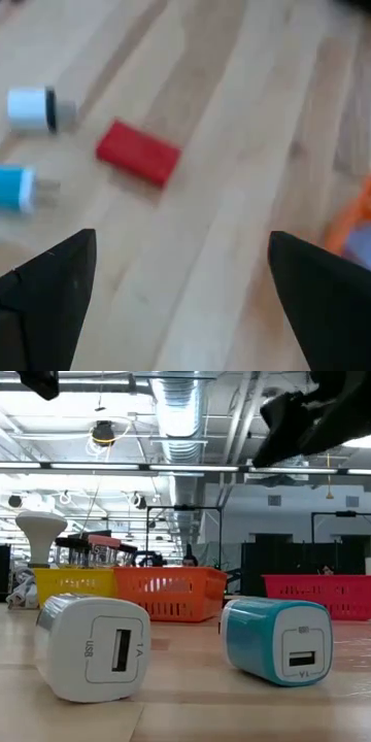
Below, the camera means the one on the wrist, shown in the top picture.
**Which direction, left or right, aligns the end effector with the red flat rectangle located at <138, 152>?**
Left.

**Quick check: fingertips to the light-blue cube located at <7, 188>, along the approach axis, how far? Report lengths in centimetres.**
Roughly 11.1cm.

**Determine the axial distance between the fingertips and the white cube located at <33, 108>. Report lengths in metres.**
Roughly 0.162m.

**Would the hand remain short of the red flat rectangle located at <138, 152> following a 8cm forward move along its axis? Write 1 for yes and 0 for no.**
1

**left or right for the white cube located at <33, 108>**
Left.

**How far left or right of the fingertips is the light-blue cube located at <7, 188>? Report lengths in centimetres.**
10.6cm to the left.

